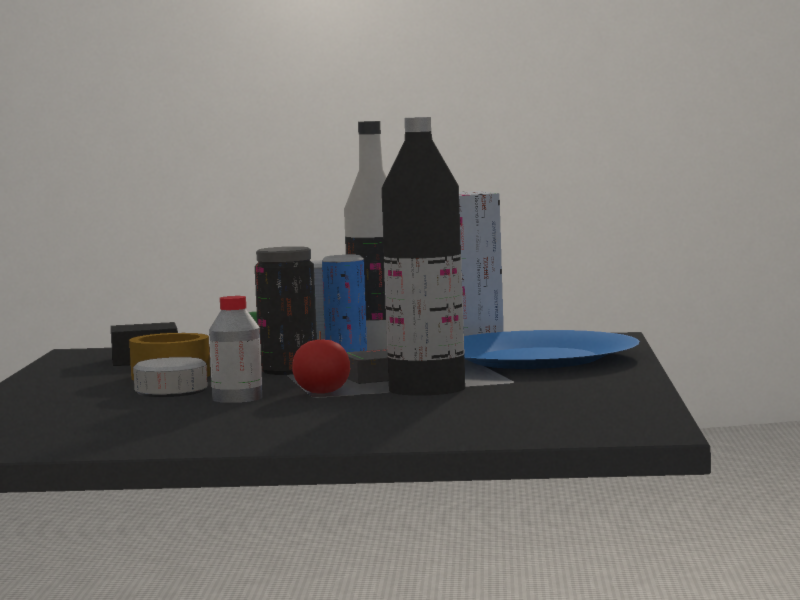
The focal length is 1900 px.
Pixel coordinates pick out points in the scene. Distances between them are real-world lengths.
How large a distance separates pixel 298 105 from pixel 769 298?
171.4 centimetres

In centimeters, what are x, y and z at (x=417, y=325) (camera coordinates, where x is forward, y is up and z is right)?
(213.3, -2.9, 2.0)

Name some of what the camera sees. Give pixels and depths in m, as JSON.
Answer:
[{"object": "plate", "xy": [542, 348], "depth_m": 2.448}, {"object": "bottle", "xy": [235, 353], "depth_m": 2.137}]

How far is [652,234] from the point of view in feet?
20.490

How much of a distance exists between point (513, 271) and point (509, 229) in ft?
0.450

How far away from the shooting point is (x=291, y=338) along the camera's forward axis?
2320 millimetres

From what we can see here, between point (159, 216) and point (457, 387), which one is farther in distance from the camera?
point (159, 216)

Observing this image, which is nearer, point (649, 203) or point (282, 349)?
point (282, 349)

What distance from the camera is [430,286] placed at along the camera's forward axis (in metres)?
2.128

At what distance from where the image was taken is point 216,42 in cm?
587.6

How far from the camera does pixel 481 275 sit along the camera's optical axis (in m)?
2.498

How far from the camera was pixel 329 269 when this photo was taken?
2.398 metres

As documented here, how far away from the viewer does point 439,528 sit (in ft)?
16.645

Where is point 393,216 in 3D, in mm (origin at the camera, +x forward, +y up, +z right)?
(2131, 94, -7)

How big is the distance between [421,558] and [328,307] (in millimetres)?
2445

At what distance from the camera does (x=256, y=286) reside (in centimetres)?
233.6

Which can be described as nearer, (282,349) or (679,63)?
(282,349)

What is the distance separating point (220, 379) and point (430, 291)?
0.257 m
